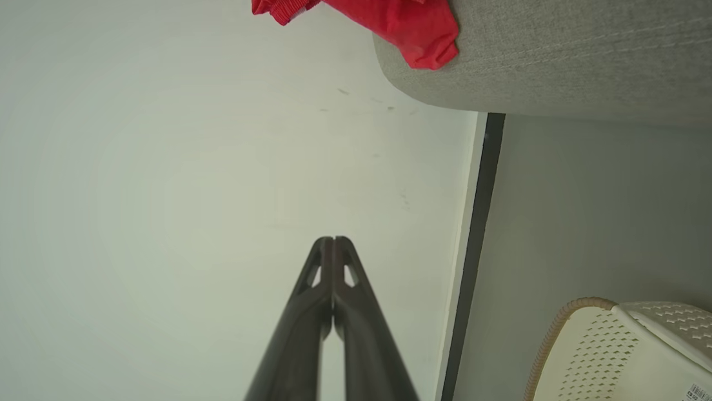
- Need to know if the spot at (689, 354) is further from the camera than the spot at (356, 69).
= No
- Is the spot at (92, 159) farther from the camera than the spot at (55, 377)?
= No
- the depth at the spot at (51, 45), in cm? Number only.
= 48.4
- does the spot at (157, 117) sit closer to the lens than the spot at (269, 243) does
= Yes
